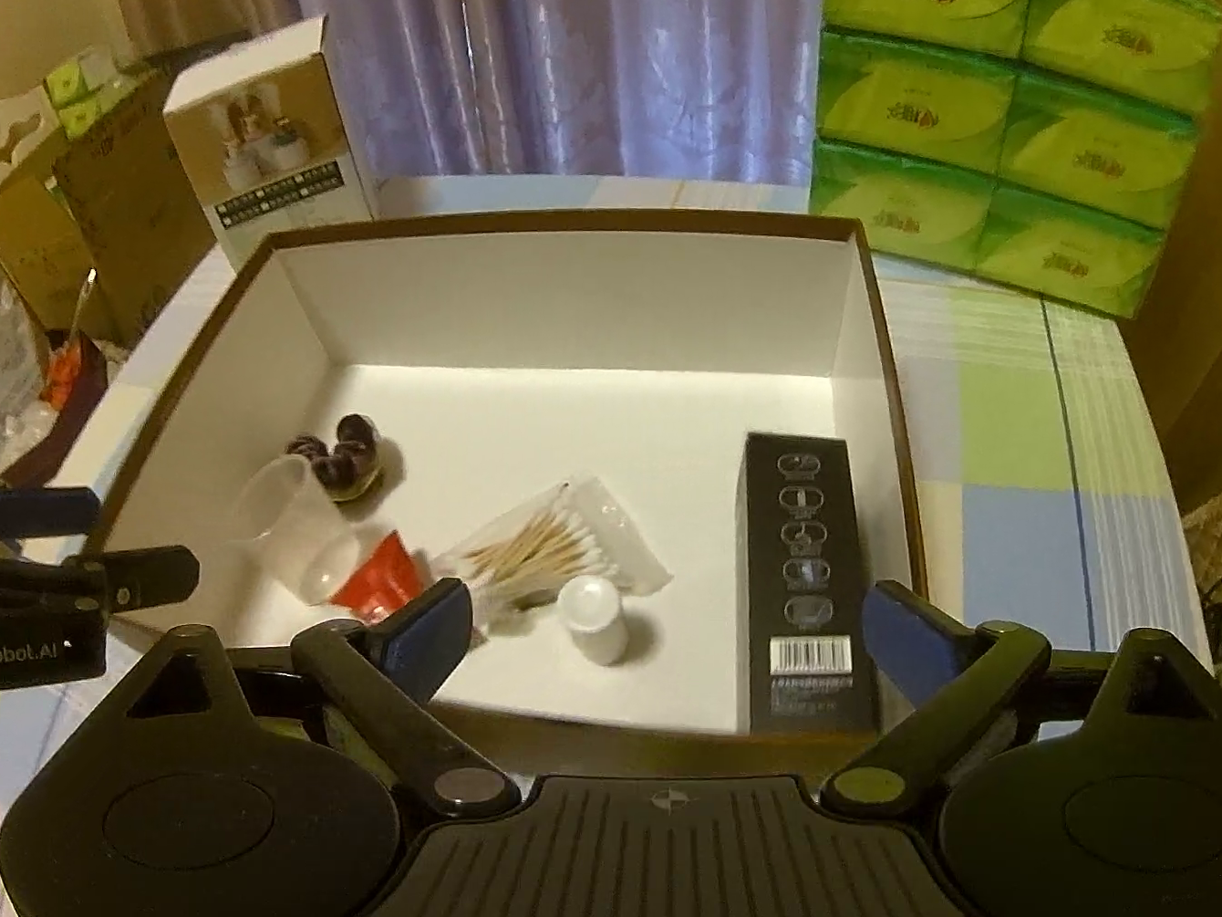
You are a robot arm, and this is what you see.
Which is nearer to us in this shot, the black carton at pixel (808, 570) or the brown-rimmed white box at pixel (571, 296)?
black carton
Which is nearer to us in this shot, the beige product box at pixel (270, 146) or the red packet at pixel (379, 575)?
red packet
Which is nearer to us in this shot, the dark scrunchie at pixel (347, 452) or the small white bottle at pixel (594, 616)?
small white bottle
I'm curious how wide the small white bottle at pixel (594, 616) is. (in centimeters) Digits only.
2.5
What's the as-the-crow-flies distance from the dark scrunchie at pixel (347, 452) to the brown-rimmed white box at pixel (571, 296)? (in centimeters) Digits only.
15.2
